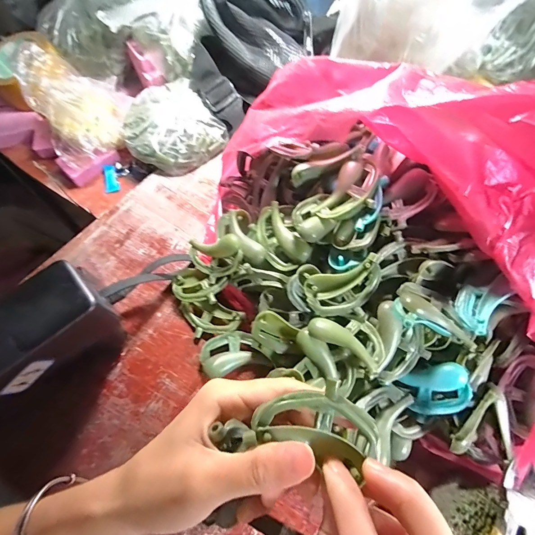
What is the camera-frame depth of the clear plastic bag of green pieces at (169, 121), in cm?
41.4
